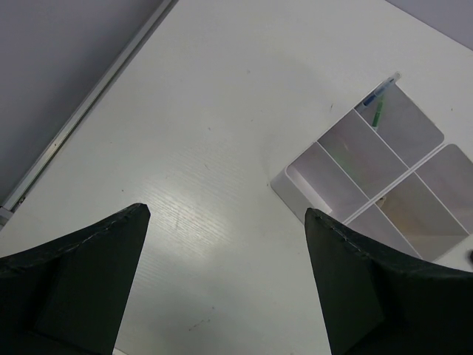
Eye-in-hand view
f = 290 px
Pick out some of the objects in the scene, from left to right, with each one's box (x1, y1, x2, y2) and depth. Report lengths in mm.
- white compartment organizer box: [271, 85, 473, 261], 320 mm
- blue marker: [355, 72, 401, 113], 322 mm
- green marker: [372, 95, 384, 131], 354 mm

